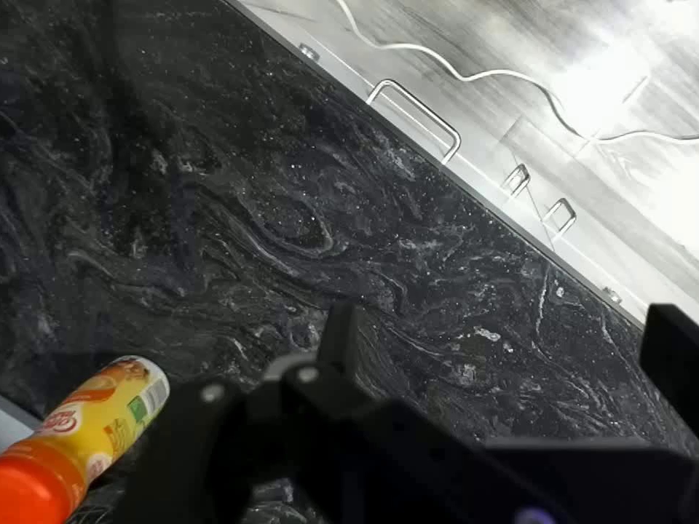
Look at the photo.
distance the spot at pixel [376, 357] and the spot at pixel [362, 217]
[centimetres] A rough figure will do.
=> 13 cm
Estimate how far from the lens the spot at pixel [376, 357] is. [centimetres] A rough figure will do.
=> 48 cm
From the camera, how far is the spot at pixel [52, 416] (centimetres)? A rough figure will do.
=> 46 cm
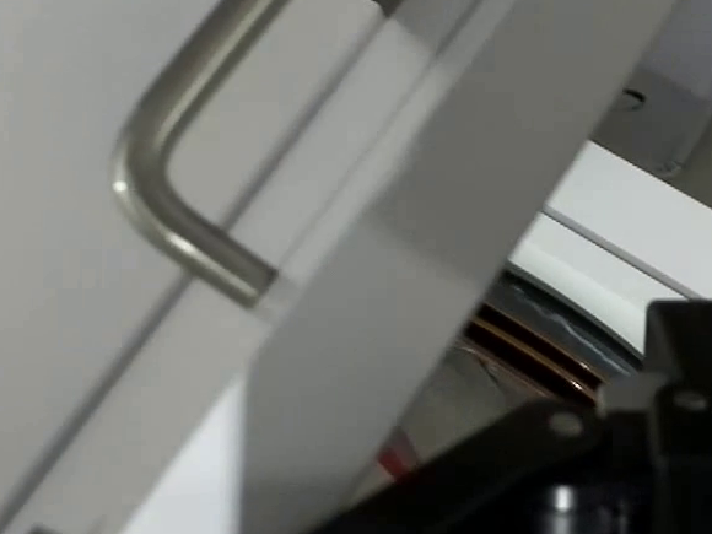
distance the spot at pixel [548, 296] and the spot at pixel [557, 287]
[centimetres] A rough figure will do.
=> 1 cm
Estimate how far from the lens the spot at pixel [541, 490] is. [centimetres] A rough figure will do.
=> 11 cm
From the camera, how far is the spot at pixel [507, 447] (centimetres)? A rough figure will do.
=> 11 cm
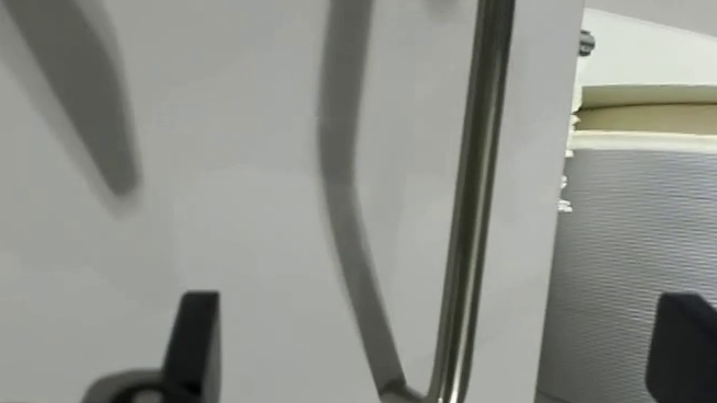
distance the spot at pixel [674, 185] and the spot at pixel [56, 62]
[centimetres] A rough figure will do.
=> 29 cm
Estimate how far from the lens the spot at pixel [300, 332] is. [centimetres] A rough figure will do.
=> 19 cm
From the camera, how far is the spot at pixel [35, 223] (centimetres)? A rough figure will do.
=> 17 cm
